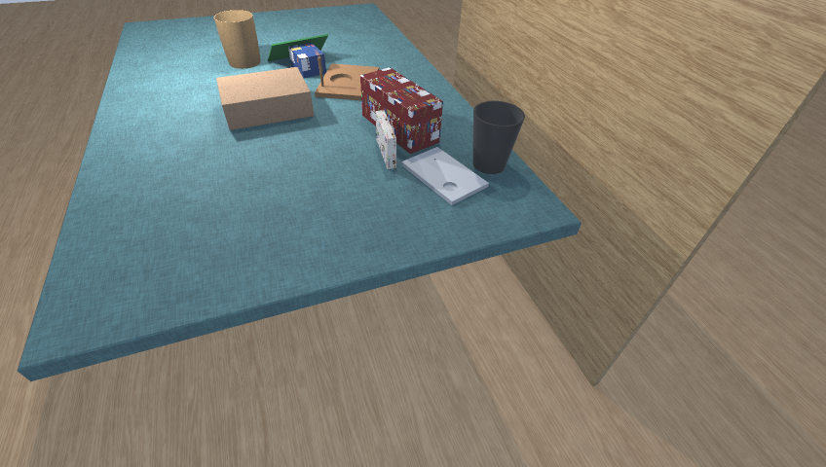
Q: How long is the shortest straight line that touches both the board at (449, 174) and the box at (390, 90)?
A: 0.02 m
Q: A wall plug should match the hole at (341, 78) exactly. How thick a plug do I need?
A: 0.05 m
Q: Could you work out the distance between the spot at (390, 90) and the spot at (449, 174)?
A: 0.20 m
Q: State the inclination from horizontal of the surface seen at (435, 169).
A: 0°
